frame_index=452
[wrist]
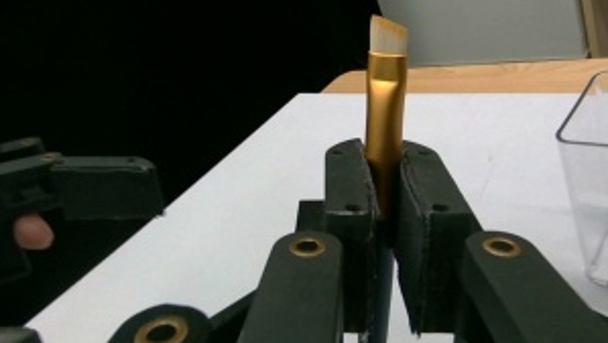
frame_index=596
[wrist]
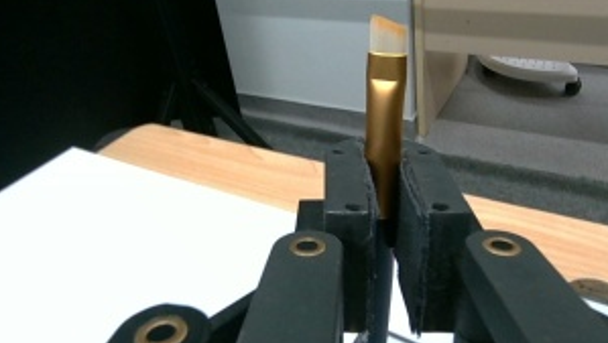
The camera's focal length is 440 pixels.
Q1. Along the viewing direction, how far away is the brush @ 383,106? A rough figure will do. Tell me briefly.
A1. Looks like 9 cm.

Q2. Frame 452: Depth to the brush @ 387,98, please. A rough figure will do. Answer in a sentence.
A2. That's 9 cm.

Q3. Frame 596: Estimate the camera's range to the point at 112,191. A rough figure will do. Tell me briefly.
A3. 45 cm.

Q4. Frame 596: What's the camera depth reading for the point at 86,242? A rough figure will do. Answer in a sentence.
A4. The camera is 40 cm from the point at 86,242.

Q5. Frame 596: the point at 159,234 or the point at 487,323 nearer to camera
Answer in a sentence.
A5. That's the point at 487,323.

